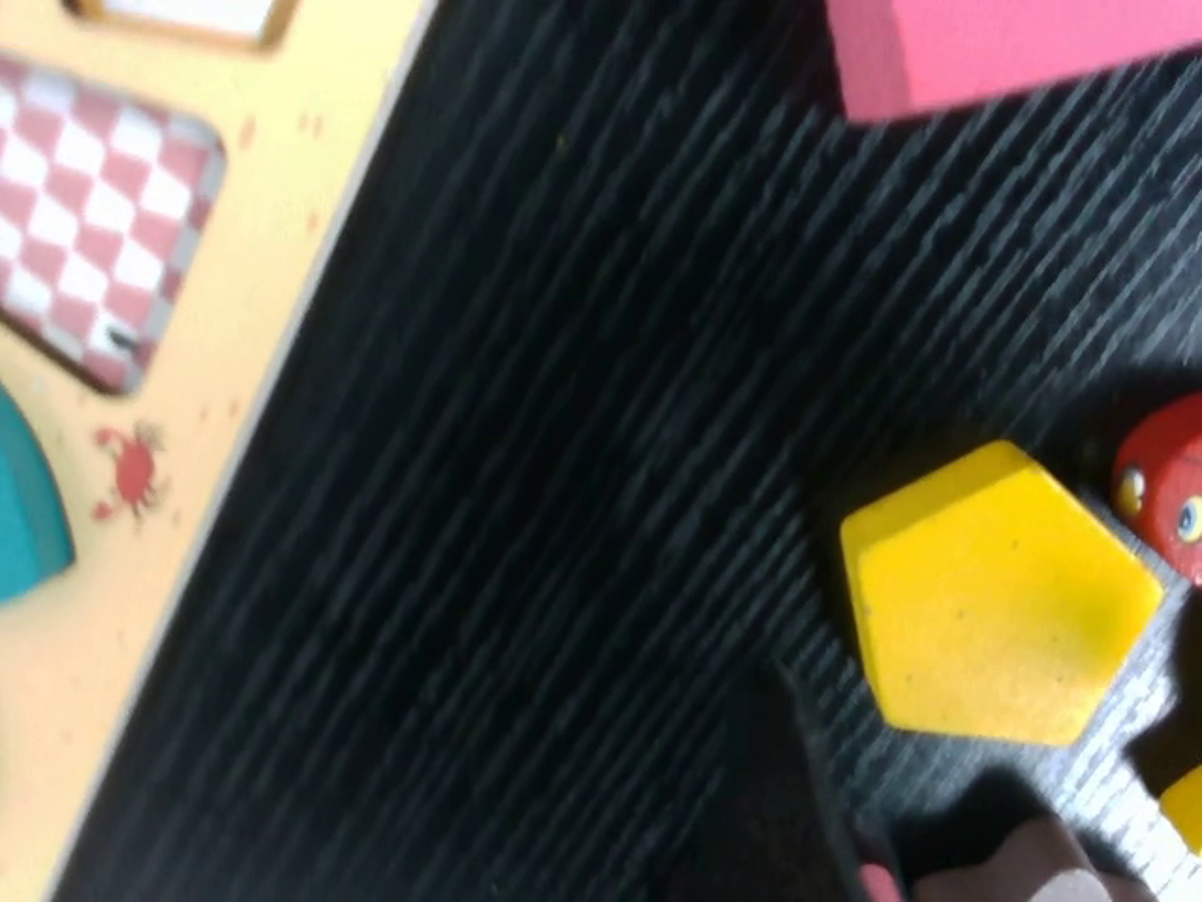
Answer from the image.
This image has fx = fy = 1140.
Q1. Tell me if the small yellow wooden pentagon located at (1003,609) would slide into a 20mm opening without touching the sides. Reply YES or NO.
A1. NO

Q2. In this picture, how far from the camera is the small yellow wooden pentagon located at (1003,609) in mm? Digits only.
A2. 133

